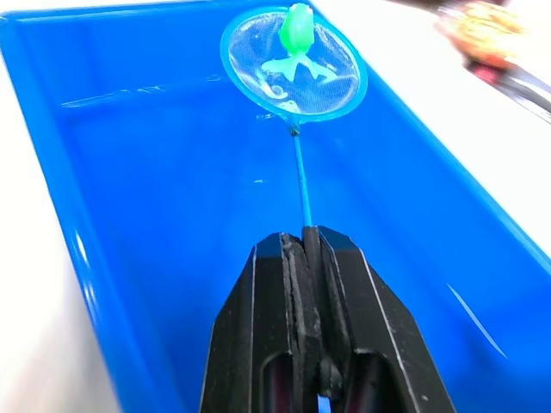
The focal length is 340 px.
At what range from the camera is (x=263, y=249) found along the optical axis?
7.8 cm

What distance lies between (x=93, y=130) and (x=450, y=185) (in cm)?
21.2

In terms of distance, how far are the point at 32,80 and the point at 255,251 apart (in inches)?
5.54

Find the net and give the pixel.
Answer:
(294, 63)

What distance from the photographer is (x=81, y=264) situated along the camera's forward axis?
0.342ft

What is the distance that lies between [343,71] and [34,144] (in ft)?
0.467

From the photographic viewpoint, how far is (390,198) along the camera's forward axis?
0.706ft

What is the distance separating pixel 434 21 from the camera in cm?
45.2

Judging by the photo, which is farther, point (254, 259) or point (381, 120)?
point (381, 120)

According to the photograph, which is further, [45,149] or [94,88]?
[94,88]

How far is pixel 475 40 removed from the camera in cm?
40.8

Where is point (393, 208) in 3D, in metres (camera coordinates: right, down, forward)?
(0.075, 0.003, 0.215)

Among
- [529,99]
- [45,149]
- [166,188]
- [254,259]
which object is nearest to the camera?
[254,259]

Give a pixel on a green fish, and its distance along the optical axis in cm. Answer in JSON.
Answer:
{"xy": [297, 30], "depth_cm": 16.4}

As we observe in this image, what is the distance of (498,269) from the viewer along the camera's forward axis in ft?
0.558

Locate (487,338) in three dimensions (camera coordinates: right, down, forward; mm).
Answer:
(118, 75, 184)

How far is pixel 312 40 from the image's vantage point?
0.170 m

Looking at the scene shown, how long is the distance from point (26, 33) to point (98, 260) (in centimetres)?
13.3

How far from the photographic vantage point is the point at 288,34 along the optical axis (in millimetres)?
166
